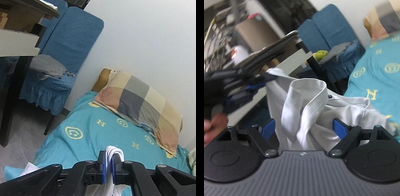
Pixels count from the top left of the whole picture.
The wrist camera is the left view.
the bed at (91, 139) distance from lens ... 58.9 cm
distant one of point (114, 115), point (190, 30) ... point (190, 30)
the bed at (91, 139) to point (190, 30) straight line ... 125.5 cm
depth reading for point (74, 22) ... 116.5 cm
range point (169, 20) to point (74, 22) ... 79.6 cm
